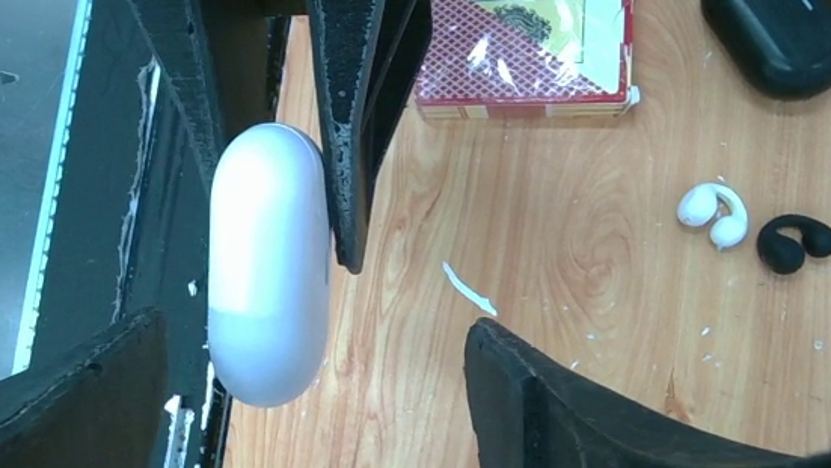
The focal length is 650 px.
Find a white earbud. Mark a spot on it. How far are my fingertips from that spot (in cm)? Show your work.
Where the fingertips would meet: pixel (314, 328), depth: about 14.9 cm
White earbud: pixel (700, 204), depth: about 26.1 cm
Forward = object depth - fingertip depth = 26.1 - 14.9 = 11.2 cm
Right of the fingertips: about 15.2 cm
Down from the fingertips: about -3.6 cm
Total distance = sqrt(forward^2 + right^2 + down^2) = sqrt(11.2^2 + 15.2^2 + (-3.6)^2) = 19.2 cm
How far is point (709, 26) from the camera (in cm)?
27.2
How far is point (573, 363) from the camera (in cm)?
28.3
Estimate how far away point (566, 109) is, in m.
0.281
